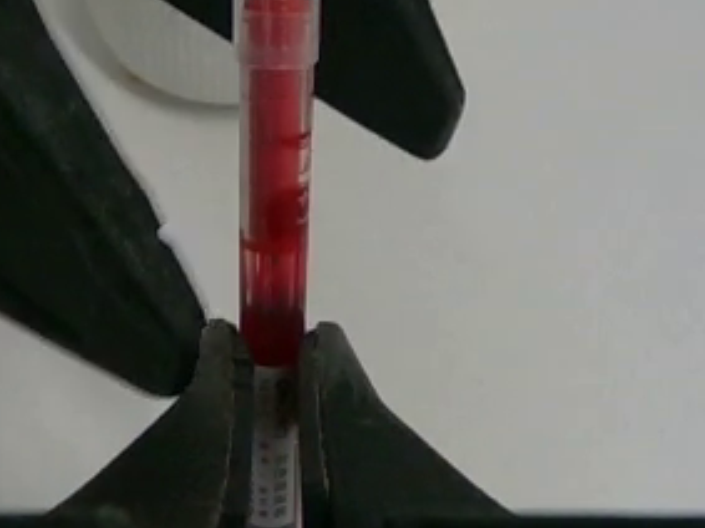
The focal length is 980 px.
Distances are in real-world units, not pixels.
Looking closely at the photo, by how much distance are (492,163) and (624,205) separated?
0.07m

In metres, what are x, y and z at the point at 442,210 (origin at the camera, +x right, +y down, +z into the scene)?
(0.043, -0.026, 0.476)

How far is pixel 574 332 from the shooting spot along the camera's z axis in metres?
0.45

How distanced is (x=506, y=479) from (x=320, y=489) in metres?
0.34

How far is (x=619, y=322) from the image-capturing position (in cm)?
45.7

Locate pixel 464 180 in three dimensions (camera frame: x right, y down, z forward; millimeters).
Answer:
(55, -41, 486)

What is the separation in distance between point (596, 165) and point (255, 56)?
1.330 feet

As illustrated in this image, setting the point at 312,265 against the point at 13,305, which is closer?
the point at 13,305

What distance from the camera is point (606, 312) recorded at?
0.46 meters

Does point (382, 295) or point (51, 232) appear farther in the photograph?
point (382, 295)

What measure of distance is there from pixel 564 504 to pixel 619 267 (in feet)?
0.40

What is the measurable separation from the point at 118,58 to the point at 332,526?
0.42m

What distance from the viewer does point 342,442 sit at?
0.319 ft

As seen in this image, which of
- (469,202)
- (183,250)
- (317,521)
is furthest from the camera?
(469,202)

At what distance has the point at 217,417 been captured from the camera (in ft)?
0.34

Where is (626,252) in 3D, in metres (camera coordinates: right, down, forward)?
(0.130, -0.006, 0.477)

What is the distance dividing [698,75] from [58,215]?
0.51 m

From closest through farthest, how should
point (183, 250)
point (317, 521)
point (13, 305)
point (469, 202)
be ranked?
point (317, 521), point (13, 305), point (183, 250), point (469, 202)

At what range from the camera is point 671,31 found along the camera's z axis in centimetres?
55.6

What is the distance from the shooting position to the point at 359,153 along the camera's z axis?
0.49 meters

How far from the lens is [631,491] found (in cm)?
41.8

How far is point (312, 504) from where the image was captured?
0.09m

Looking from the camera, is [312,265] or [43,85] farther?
[312,265]
